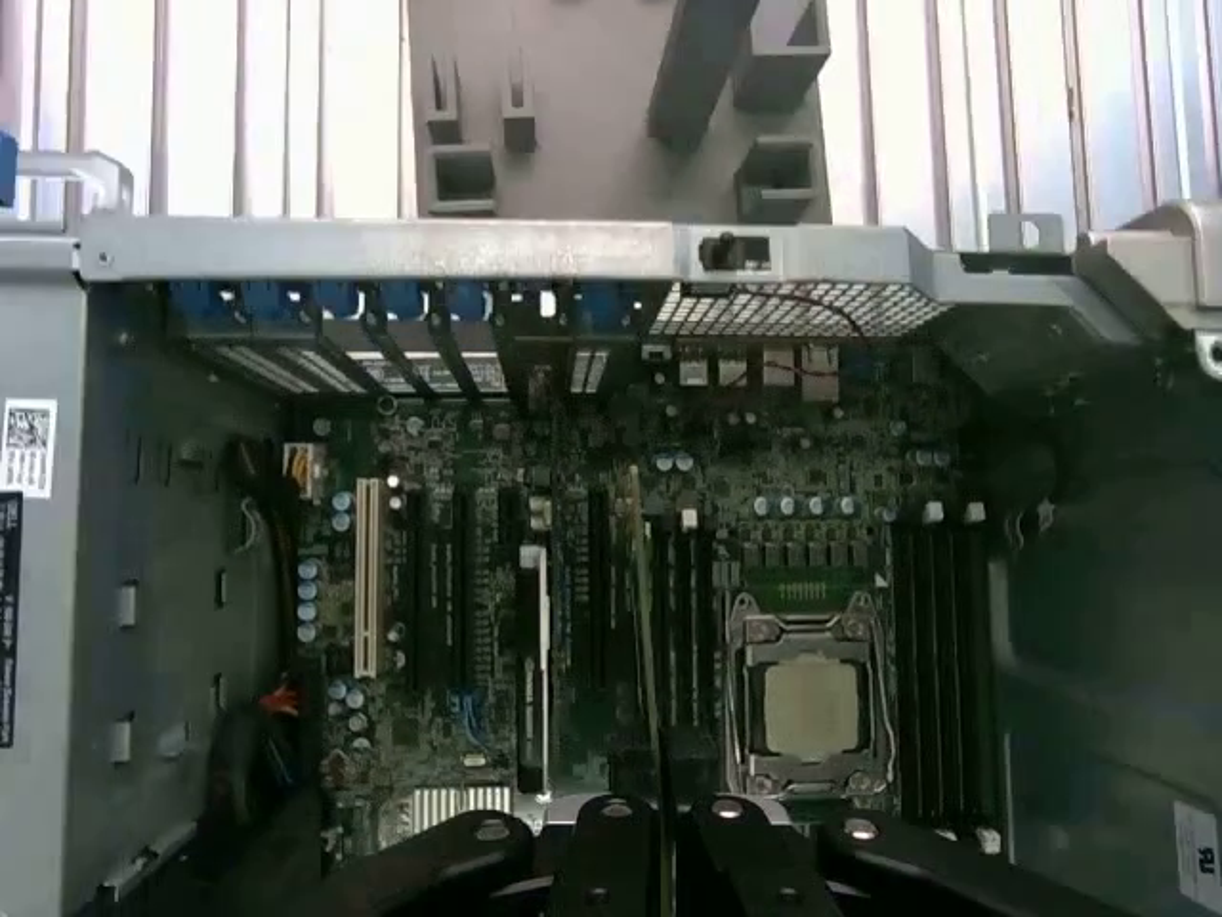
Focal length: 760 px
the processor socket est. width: 2.9 inches.
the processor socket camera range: 13.4 inches.
